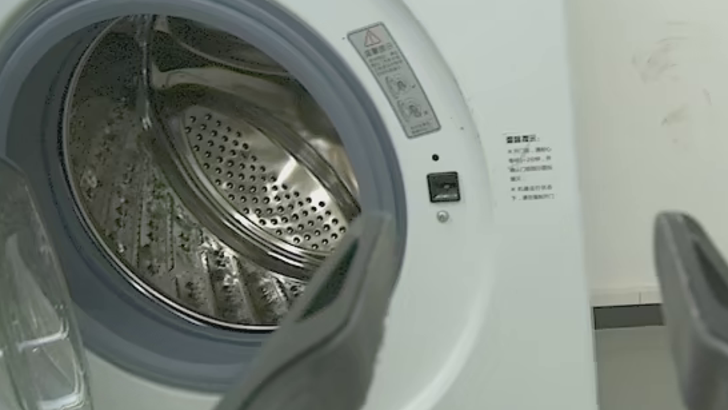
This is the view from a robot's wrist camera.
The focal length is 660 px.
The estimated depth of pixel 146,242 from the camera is 85 centimetres.
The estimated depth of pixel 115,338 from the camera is 61 centimetres.
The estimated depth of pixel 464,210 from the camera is 48 centimetres.
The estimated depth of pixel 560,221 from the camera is 44 centimetres.
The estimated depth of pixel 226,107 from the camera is 93 centimetres.
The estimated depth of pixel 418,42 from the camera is 44 centimetres.
